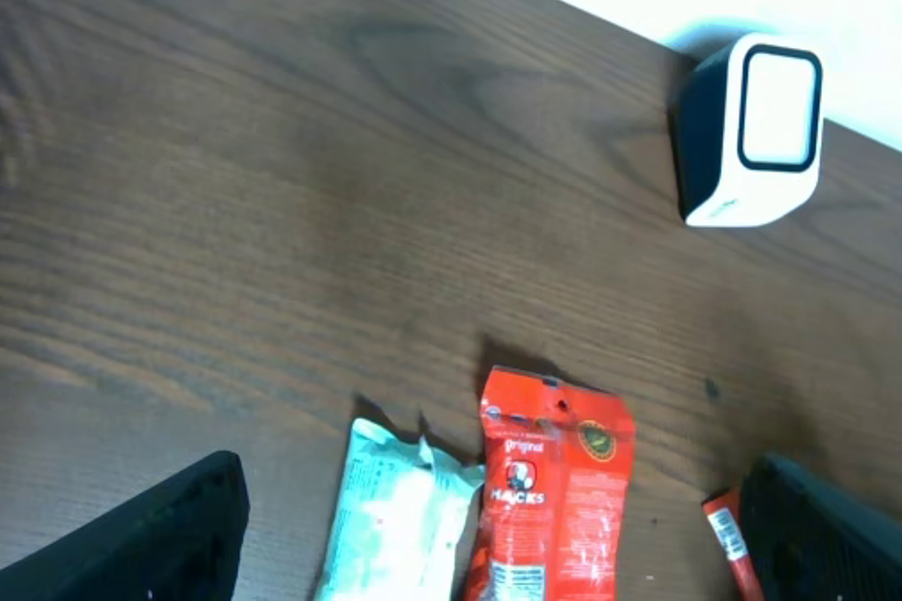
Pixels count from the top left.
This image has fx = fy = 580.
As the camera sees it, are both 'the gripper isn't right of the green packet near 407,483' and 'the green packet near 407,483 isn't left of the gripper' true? no
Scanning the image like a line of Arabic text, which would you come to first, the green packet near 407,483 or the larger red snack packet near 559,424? the larger red snack packet
